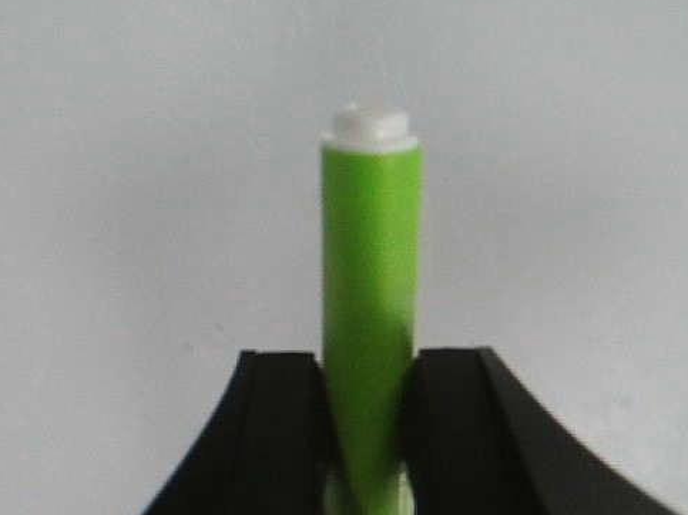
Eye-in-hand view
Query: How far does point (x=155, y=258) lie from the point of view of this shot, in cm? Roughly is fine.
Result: about 21 cm
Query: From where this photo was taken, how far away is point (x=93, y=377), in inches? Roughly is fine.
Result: about 8 in
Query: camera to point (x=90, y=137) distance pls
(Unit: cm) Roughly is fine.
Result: about 21 cm
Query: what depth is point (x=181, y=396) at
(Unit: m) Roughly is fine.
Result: about 0.21 m
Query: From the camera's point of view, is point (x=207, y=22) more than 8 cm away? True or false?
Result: true
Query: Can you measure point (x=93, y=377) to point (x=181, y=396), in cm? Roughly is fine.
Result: about 3 cm
